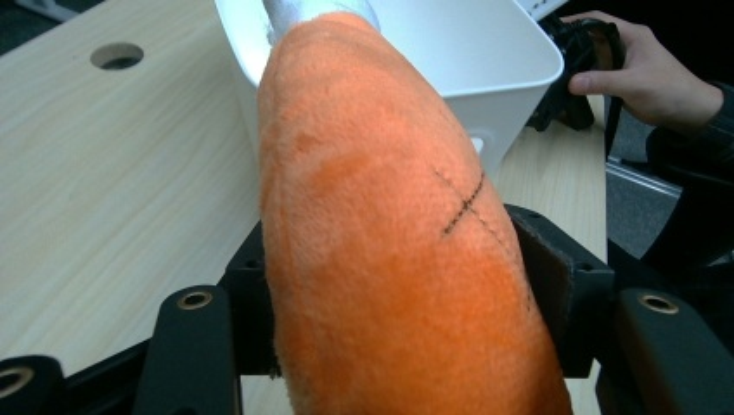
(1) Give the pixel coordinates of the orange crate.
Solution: I can't find the orange crate in this picture.
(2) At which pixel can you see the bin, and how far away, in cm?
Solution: (485,52), 27.9 centimetres
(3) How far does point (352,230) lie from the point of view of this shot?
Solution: about 6.0 centimetres
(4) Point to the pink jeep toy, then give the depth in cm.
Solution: This photo doesn't show any pink jeep toy.
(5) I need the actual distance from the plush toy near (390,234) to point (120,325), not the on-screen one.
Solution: about 25.5 centimetres
